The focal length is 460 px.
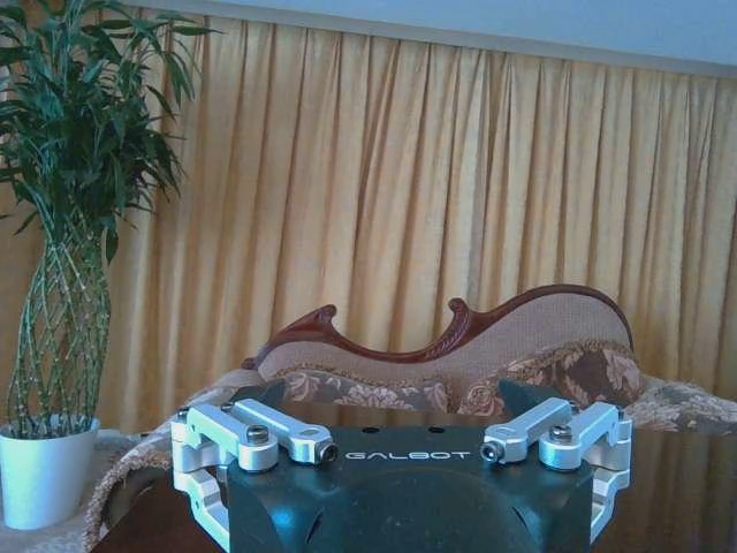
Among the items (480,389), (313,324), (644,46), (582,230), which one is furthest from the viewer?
(582,230)

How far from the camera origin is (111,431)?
241.5 centimetres

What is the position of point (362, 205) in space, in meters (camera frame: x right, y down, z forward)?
(-0.046, -0.418, 2.481)

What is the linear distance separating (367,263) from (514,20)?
1.379 m

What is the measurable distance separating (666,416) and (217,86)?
2.502 metres

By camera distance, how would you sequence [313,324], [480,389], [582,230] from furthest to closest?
[582,230], [313,324], [480,389]

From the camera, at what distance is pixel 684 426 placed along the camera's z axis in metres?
1.366

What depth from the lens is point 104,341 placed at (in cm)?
183.5

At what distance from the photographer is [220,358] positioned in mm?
2463

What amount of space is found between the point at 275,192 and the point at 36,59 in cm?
112.9

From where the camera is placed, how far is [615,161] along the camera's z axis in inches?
101.42

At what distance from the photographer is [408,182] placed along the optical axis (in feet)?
8.202

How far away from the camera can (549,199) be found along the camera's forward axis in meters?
2.577

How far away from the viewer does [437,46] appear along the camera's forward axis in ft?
8.204

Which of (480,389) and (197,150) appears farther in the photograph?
(197,150)

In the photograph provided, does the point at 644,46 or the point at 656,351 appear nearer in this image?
the point at 644,46

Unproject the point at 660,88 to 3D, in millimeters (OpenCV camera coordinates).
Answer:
(1676, -1123, 2605)

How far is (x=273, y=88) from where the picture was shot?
8.015 ft

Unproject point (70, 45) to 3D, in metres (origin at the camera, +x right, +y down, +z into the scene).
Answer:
(-1.168, -0.922, 1.755)

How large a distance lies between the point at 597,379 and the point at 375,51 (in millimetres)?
1987

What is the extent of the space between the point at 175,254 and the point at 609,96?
8.459 ft

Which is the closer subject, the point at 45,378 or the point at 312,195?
the point at 45,378

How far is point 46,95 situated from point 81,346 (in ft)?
3.106
